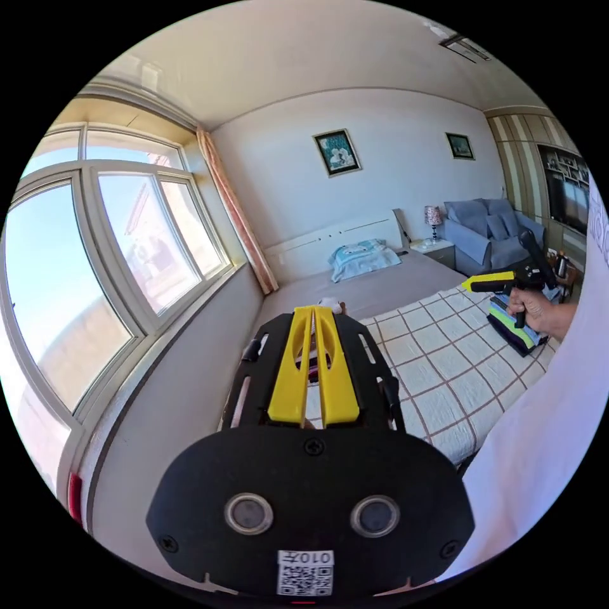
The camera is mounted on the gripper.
In this image, the depth of the spot at <170, 203> is roughly 146 cm.
The camera sees the spot at <146, 323> at a depth of 100 cm.
In camera coordinates, the spot at <268, 289> has a depth of 262 cm.
Along the camera's viewing axis, the spot at <272, 277> is 261 cm out.
The vector from the spot at <146, 323> to the spot at <272, 277> has a length of 185 cm.
Relative to the camera, the spot at <204, 406> sits at a depth of 101 cm.
The distance of the spot at <204, 406> from the spot at <268, 289> is about 189 cm.
The spot at <188, 398> is at a depth of 92 cm.
